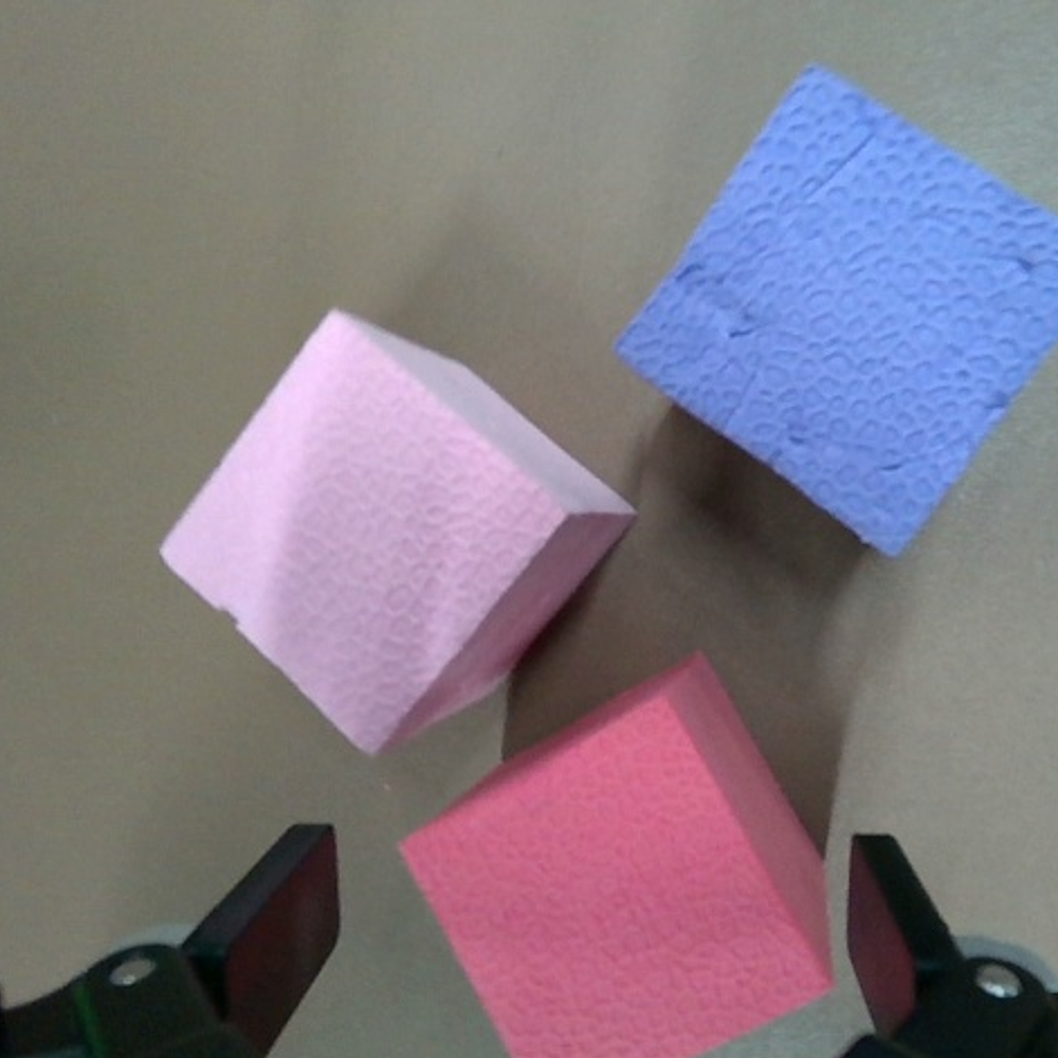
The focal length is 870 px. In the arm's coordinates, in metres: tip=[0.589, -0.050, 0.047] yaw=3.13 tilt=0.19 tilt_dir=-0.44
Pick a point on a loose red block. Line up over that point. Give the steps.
Loose red block: pixel (618, 901)
Where the gripper would land: (594, 878)
Gap right in the image ≈ 0.007 m
Gap up in the image ≈ -0.001 m
Image right, in the arm's axes = (cos(yaw), sin(yaw)) = (cos(3.13), sin(3.13)) = (-1.000, 0.012)
Image up, in the arm's axes = (-sin(yaw), cos(yaw)) = (-0.012, -1.000)
Move = gap right × image right + gap up × image up = 0.007 × (-1.000, 0.012) + (-0.001) × (-0.012, -1.000) = (-0.007, 0.001) m
Goal = tip + move = (0.589, -0.050) + (-0.007, 0.001) = (0.582, -0.049) m
Distance to move = √((-0.007)² + 0.001²) = 0.007 m
Lined up before the move (within 0.02 m)? 0.007 < 0.02, so yes
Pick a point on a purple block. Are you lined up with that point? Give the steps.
Purple block: pixel (868, 304)
Where the gripper would land: (594, 878)
Gap right in the image ≈ 0.051 m
Gap up in the image ≈ 0.103 m
Image right, in the arm's axes = (cos(yaw), sin(yaw)) = (cos(3.13), sin(3.13)) = (-1.000, 0.012)
Image up, in the arm's axes = (-sin(yaw), cos(yaw)) = (-0.012, -1.000)
Move = gap right × image right + gap up × image up = 0.051 × (-1.000, 0.012) + 0.103 × (-0.012, -1.000) = (-0.052, -0.102) m
Goal = tip + move = (0.589, -0.050) + (-0.052, -0.102) = (0.537, -0.152) m
Distance to move = √((-0.052)² + (-0.102)²) = 0.114 m
Lined up (within 0.02 m)? 0.114 ≥ 0.02, so no
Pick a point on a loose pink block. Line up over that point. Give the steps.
Loose pink block: pixel (385, 529)
Where the gripper would land: (594, 878)
Gap right in the image ≈ -0.035 m
Gap up in the image ≈ 0.067 m
Image right, in the arm's axes = (cos(yaw), sin(yaw)) = (cos(3.13), sin(3.13)) = (-1.000, 0.012)
Image up, in the arm's axes = (-sin(yaw), cos(yaw)) = (-0.012, -1.000)
Move = gap right × image right + gap up × image up = -0.035 × (-1.000, 0.012) + 0.067 × (-0.012, -1.000) = (0.034, -0.067) m
Goal = tip + move = (0.589, -0.050) + (0.034, -0.067) = (0.623, -0.117) m
Distance to move = √(0.034² + (-0.067)²) = 0.075 m
Lined up before the move (within 0.02 m)? 0.075 ≥ 0.02, so no
